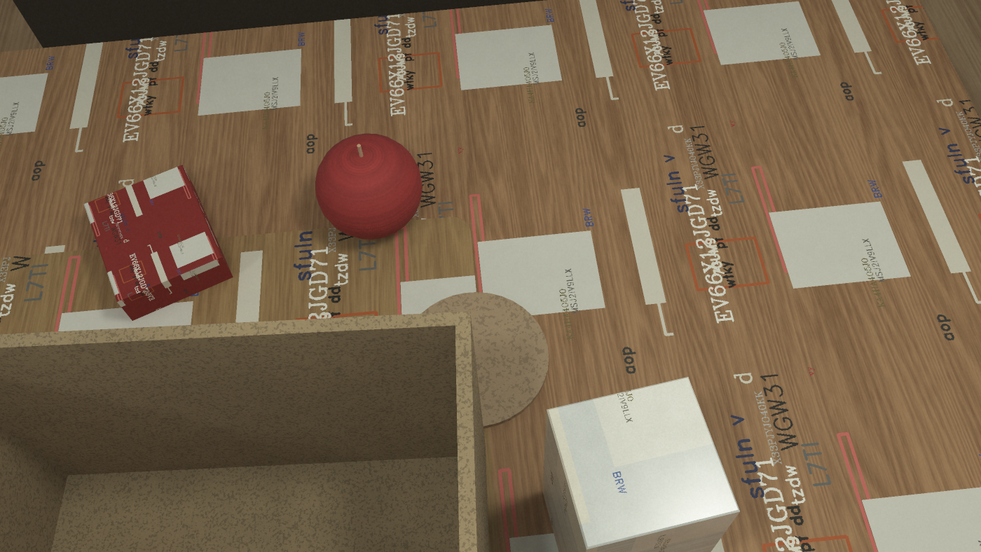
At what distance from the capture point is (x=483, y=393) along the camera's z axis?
21.53 inches

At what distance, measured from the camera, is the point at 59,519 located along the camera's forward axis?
516 mm

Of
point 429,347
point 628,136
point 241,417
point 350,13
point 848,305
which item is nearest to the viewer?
point 429,347

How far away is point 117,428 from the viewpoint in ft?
1.542

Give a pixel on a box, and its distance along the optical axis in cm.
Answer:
[635,473], 39.3 cm

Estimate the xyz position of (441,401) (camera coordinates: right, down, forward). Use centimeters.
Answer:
(-2.6, 6.5, 45.5)

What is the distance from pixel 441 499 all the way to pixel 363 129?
0.296 m

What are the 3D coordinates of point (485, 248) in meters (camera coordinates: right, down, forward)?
(-0.003, -0.019, 0.608)

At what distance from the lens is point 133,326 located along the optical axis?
585 millimetres

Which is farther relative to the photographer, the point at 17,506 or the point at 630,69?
the point at 630,69

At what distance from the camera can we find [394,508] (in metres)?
0.512

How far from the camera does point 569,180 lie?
2.088ft

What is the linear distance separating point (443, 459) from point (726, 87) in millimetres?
364

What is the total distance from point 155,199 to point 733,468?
420 millimetres

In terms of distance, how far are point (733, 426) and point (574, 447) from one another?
174 mm

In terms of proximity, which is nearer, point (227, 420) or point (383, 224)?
point (227, 420)

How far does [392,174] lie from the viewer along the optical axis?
0.568m

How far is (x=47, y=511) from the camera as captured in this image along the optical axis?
0.504 meters
